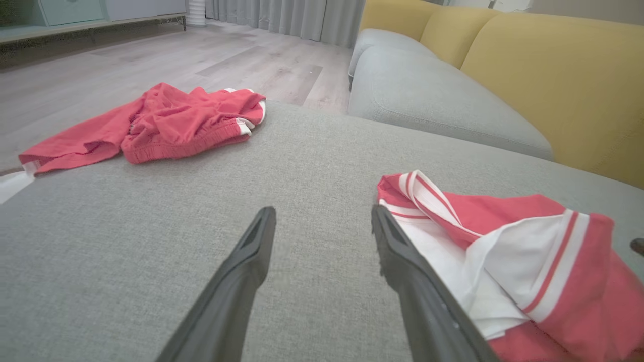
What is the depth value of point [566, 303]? 0.159 metres.
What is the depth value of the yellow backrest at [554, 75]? 0.798 metres.
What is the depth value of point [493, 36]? 1.246 metres.
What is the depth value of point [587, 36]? 0.722 metres.
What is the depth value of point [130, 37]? 2.088 metres.
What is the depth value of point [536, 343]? 0.161 metres.
